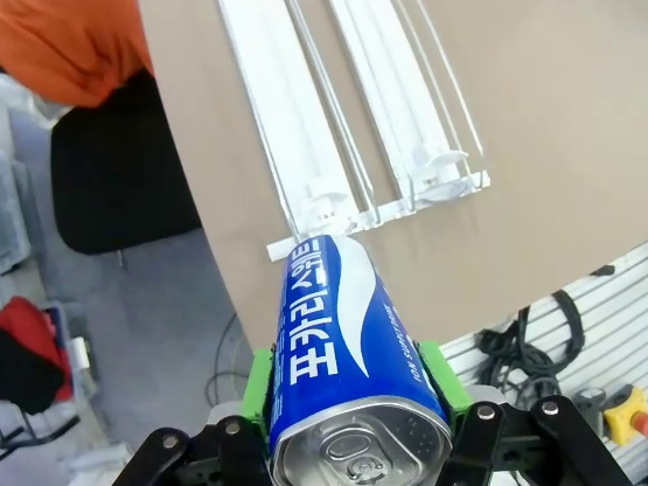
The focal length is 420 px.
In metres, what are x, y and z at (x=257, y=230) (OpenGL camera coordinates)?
(-0.070, 0.013, -0.436)

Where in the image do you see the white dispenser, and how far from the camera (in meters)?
(385,76), 0.429 meters

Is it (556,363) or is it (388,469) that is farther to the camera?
(556,363)

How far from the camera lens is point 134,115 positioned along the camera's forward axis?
915 millimetres

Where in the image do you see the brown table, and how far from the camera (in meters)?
(565, 99), 0.439 meters

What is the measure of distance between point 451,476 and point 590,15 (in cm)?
61.0

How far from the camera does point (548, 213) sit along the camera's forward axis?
1.452 feet

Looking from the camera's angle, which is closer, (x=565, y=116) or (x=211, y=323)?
(x=565, y=116)

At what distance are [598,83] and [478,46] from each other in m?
0.176

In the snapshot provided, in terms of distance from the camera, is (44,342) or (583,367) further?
(44,342)

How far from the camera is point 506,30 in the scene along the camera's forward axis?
0.436 meters

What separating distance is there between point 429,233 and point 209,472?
0.379 m

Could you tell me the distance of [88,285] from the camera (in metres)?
1.357

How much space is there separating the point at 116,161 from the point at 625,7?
1064 mm

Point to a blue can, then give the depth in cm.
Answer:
[343,356], 11.1 cm

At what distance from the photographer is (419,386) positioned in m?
0.105

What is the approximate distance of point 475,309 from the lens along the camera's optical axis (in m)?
0.444

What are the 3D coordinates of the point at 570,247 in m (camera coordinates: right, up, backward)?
(0.293, -0.004, -0.444)

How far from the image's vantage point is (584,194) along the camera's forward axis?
44.3 centimetres

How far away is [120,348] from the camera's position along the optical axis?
1360 mm
